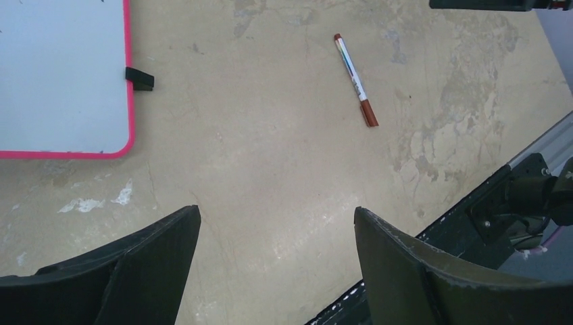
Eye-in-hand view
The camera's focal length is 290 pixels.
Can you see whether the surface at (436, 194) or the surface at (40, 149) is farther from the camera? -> The surface at (436, 194).
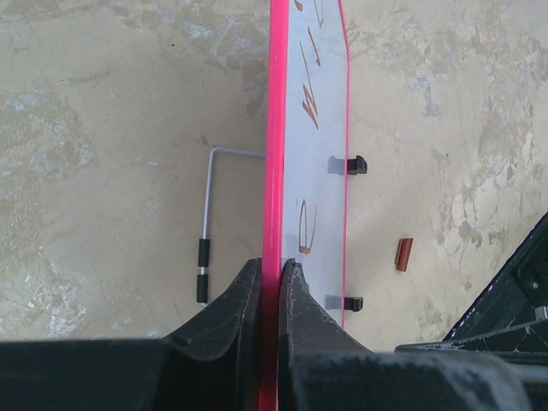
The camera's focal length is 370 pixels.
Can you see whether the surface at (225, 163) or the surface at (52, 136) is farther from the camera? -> The surface at (225, 163).
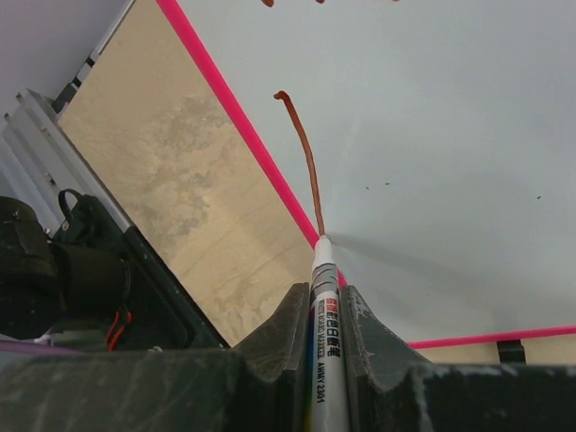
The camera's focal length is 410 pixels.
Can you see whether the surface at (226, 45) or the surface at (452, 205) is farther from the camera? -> The surface at (452, 205).
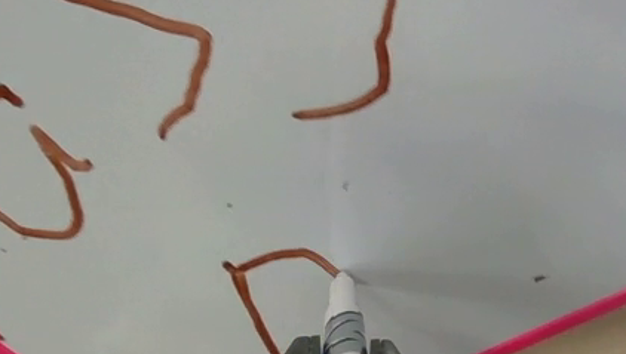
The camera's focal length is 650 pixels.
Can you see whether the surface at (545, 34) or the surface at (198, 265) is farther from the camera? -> The surface at (198, 265).
